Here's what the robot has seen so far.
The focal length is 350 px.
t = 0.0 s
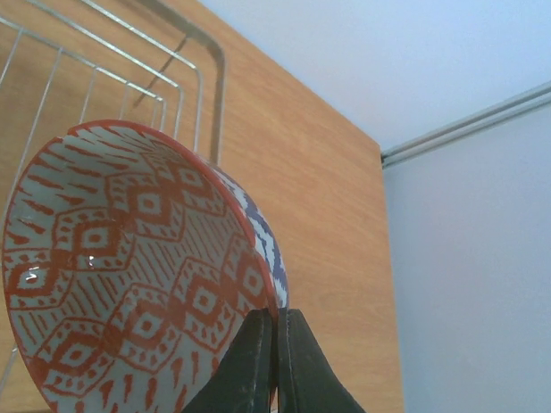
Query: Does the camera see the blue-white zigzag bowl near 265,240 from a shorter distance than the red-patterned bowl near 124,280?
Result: Yes
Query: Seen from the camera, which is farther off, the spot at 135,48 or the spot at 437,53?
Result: spot at 437,53
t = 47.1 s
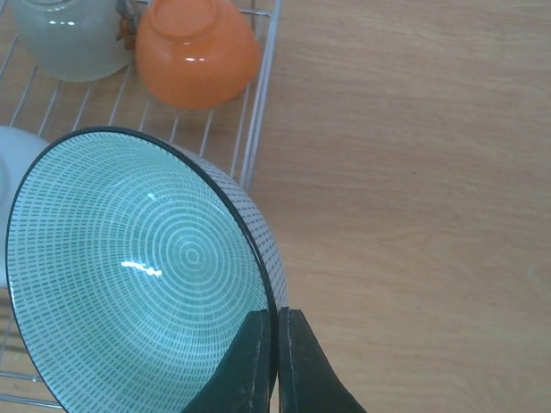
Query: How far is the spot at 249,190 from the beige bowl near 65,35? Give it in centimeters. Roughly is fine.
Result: 21
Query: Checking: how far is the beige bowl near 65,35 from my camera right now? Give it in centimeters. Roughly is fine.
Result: 29
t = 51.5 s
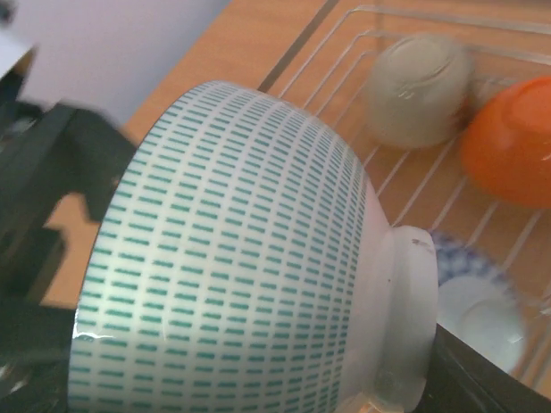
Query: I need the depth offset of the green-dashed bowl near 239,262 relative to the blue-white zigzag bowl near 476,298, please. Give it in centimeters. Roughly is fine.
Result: -13
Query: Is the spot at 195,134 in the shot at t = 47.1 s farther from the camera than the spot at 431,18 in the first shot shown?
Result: No
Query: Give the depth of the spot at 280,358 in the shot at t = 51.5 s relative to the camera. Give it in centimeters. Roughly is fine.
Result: 6
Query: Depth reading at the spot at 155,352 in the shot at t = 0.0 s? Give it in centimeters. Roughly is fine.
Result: 15
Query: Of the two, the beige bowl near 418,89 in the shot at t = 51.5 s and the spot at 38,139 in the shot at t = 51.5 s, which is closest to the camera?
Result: spot at 38,139 in the shot at t = 51.5 s
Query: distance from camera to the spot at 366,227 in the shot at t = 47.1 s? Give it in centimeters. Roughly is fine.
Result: 32
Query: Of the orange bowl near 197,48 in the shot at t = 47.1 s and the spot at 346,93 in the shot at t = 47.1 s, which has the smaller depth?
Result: orange bowl near 197,48 in the shot at t = 47.1 s
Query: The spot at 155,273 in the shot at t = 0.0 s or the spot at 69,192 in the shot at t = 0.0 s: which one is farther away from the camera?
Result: spot at 155,273 in the shot at t = 0.0 s
